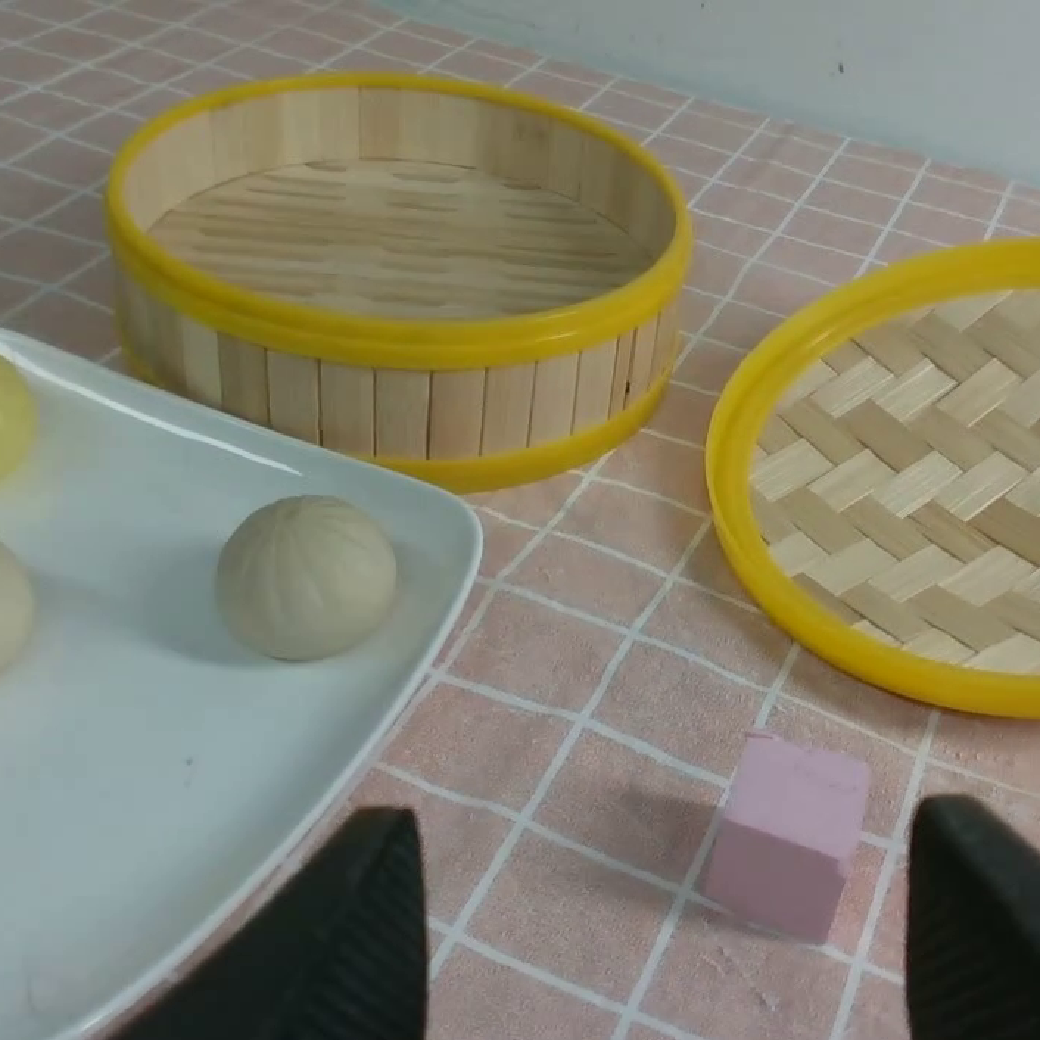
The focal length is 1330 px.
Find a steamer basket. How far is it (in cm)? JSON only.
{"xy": [401, 240], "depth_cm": 56.7}
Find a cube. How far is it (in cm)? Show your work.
Location: (800, 785)
Endpoints: (762, 925), (813, 749)
Size in pixels = √((813 - 762)² + (925 - 749)²) = 183 px
Actual size ≈ 4.7 cm
Depth = focal length · actual size / size in pixels = 1330 · 4.7 / 183 = 34.2 cm
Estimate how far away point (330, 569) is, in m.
0.39
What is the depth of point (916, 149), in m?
0.77
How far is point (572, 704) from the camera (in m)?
0.40
